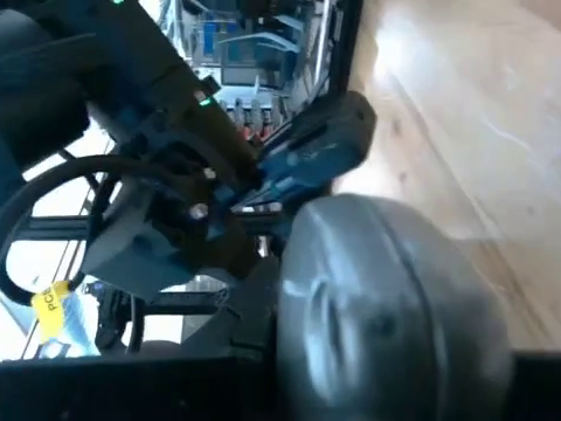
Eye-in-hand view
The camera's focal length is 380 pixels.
- what is distance of the surface at <109, 81> to the camera
(in cm)
- The surface at <109, 81> sits 17.9 cm from the camera.
- The surface at <150, 271> is how far from the camera, in cm?
- From the viewpoint of this photo, the surface at <150, 271> is 18.8 cm away.
- Where along the depth axis is the surface at <545, 164>, counting from the camera, in cm?
- The surface at <545, 164> appears at a camera distance of 16.0 cm.
- Please tell me the depth of the surface at <159, 124> as seen from the camera. (in cm)
- The distance between the lens and the surface at <159, 124> is 18.3 cm.
